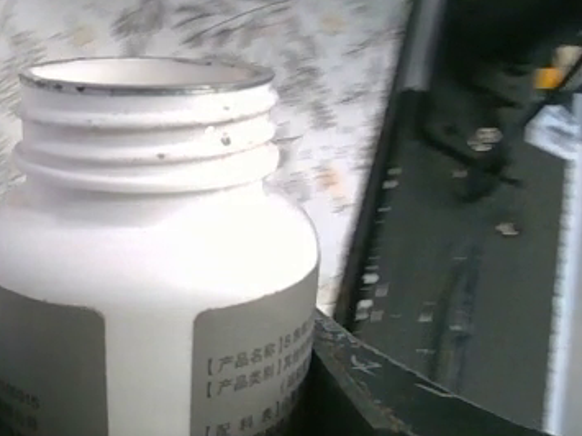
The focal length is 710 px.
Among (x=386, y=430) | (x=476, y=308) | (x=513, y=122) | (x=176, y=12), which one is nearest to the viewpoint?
(x=386, y=430)

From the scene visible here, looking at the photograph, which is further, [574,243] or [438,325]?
[574,243]

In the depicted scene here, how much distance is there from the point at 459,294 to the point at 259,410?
1.053 feet

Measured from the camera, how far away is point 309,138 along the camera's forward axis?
387 millimetres

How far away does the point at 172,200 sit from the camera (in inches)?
3.31

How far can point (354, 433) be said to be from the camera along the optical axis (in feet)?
0.284

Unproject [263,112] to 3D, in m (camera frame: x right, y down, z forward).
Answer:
(-0.004, -0.013, 0.089)

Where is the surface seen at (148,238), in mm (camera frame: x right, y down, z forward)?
(-17, 2, 82)

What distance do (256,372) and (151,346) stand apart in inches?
0.61

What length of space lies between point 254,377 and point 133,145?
0.033 m

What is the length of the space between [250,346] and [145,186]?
24mm

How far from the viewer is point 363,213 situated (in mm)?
390

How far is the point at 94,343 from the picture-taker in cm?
8.0

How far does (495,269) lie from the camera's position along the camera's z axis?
16.39 inches

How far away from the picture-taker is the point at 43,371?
0.083 m

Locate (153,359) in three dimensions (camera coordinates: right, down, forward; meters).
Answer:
(-0.016, 0.017, 0.082)

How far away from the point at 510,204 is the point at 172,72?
36.5cm

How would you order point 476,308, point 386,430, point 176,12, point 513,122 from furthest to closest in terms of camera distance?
point 513,122 > point 476,308 > point 176,12 > point 386,430

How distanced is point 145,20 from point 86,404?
1.008 ft

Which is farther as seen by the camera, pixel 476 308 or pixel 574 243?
pixel 574 243

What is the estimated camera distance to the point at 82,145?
80 mm

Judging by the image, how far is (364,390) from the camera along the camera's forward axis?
0.301 ft

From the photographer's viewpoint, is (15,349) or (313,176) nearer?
(15,349)
